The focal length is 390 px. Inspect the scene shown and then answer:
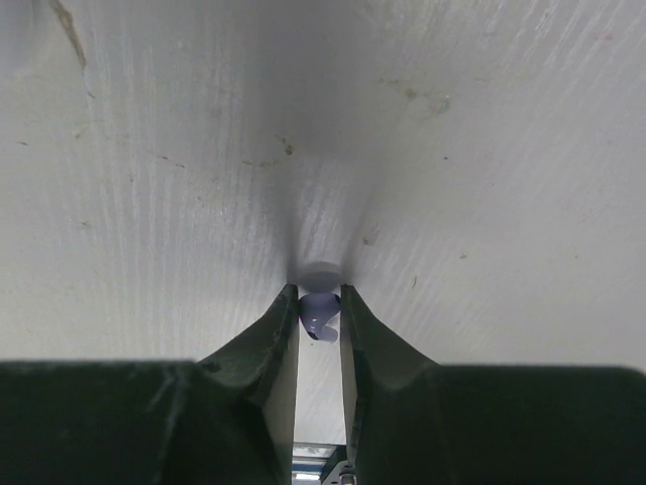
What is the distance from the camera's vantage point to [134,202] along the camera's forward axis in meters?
0.12

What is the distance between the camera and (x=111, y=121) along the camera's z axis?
0.340 ft

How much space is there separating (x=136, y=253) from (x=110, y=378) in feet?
0.38

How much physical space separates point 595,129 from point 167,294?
154mm

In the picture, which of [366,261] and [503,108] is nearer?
[503,108]

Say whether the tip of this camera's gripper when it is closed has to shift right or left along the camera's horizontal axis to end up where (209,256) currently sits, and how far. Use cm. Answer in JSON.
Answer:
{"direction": "left", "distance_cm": 4.0}

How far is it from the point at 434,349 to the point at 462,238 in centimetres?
7.2

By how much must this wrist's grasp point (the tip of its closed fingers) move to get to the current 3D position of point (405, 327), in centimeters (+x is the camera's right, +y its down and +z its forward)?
(3.7, 1.9, 2.6)

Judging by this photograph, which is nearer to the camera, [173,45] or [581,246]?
[173,45]

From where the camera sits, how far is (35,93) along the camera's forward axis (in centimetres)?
9.8

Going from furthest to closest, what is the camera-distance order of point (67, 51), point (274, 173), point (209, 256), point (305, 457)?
point (305, 457), point (209, 256), point (274, 173), point (67, 51)

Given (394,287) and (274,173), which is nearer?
(274,173)

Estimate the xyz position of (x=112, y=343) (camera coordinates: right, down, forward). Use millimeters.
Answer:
(-95, 44, 176)

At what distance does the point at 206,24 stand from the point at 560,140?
10.0 centimetres

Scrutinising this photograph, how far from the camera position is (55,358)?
18.3cm

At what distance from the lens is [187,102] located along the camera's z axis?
10.1cm

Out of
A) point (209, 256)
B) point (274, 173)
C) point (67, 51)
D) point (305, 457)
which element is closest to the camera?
point (67, 51)

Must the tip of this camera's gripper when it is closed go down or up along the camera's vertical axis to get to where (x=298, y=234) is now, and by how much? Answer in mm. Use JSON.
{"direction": "up", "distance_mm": 21}

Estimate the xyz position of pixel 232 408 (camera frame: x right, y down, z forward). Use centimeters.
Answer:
(-1.1, 1.9, 4.6)

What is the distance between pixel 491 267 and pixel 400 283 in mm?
35

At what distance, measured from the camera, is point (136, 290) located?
15.1cm

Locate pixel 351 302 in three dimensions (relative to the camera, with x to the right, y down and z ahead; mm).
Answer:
(8, 17, 120)

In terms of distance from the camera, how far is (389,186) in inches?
4.78

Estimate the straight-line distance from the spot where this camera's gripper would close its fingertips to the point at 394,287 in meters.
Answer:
0.03

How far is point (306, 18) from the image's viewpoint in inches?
3.48

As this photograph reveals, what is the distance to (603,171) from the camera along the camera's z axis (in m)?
0.12

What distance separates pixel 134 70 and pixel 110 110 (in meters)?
0.01
